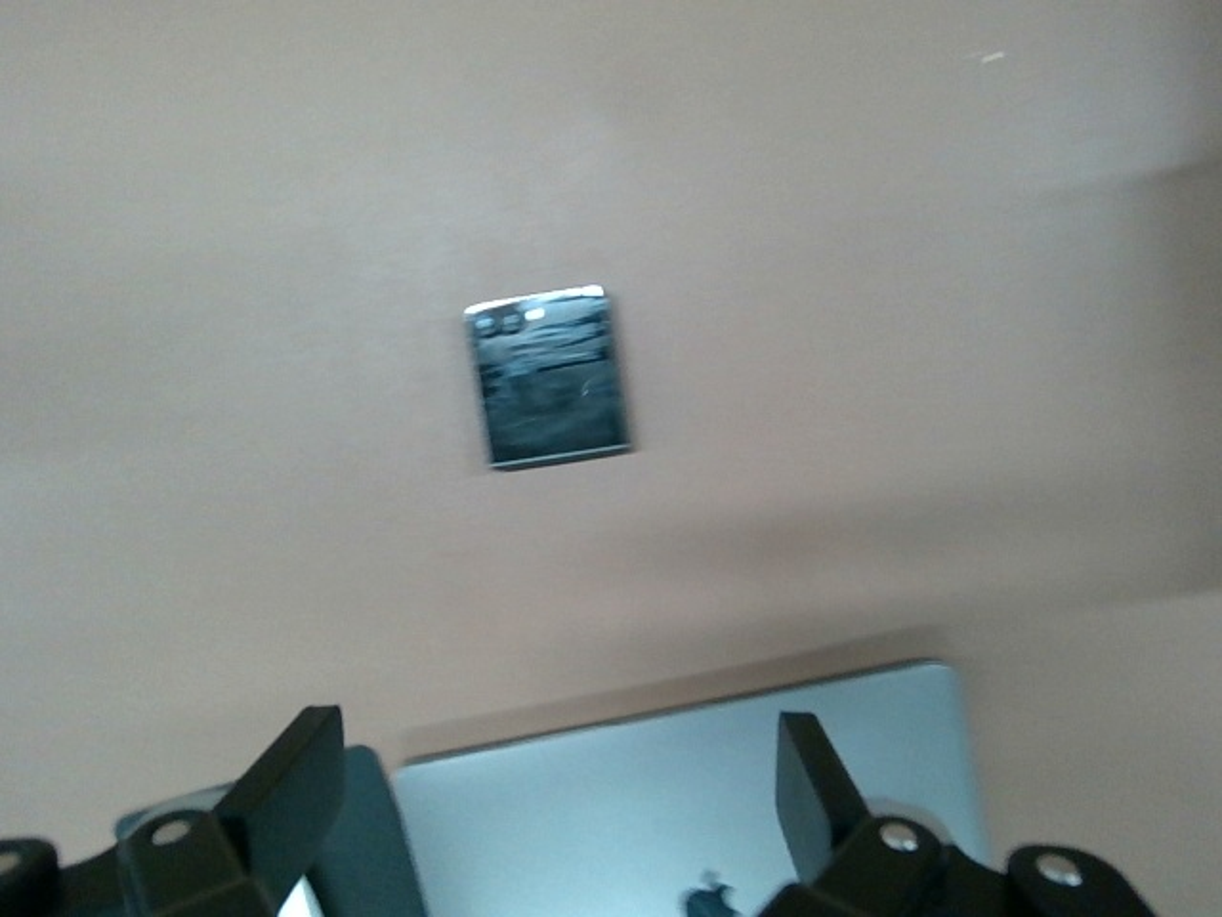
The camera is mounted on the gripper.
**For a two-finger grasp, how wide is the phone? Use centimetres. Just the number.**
7.2

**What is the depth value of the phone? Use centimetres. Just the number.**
37.9

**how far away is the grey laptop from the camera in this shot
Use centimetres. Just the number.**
39.4

